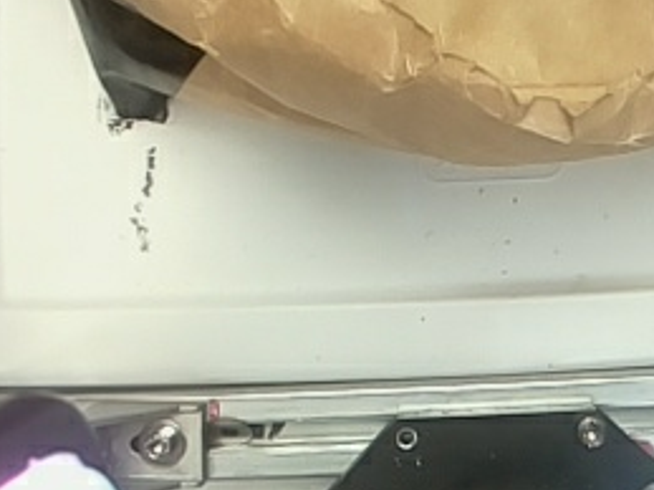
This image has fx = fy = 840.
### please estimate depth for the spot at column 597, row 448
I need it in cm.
Estimated at 26.9 centimetres.

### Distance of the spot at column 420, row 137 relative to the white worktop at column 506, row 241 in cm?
The distance is about 11.3 centimetres.

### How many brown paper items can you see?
I can see one brown paper item.

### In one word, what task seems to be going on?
Unclear

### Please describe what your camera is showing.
A crinkled brown paper item and part of a dark object sit on a white surface with black marks and specks, with a metal rail, a black plate and screws along the bottom edge.

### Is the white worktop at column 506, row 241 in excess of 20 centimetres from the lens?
yes

